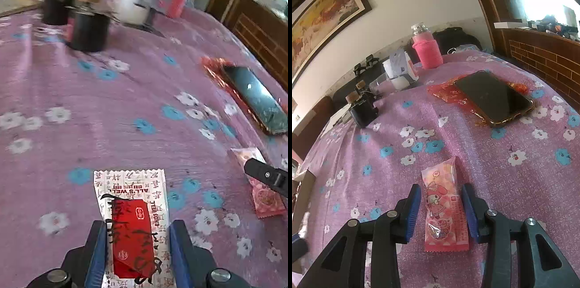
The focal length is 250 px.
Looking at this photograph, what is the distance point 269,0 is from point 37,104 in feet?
4.267

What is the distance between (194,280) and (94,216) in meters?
0.123

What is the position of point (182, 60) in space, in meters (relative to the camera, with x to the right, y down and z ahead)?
(0.061, -0.134, 0.386)

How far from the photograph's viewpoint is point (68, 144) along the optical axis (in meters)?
0.219

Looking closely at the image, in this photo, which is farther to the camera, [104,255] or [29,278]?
[29,278]

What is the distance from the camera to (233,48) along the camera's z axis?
0.507 m

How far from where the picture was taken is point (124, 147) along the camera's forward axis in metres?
0.237

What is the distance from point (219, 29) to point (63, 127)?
51.9cm

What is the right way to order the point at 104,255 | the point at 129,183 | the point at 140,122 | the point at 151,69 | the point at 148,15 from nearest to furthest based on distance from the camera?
the point at 104,255 < the point at 129,183 < the point at 140,122 < the point at 151,69 < the point at 148,15

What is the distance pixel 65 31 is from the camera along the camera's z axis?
0.355 meters

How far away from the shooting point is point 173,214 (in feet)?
0.670

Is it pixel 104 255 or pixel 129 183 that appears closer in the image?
pixel 104 255

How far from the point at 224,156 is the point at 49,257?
0.206m

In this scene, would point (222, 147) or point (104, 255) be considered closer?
point (104, 255)

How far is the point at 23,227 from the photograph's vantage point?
0.158m

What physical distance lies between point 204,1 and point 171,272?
1867mm

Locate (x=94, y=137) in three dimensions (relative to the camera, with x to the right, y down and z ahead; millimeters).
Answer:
(-46, -6, 234)

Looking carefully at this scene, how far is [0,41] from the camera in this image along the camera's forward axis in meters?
0.295

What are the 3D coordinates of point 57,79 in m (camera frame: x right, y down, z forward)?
(-0.098, -0.076, 0.273)

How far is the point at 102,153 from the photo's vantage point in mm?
225

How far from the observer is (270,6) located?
3.436 feet

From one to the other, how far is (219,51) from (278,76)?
0.671 metres

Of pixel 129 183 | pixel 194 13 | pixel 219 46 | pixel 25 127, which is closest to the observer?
pixel 129 183
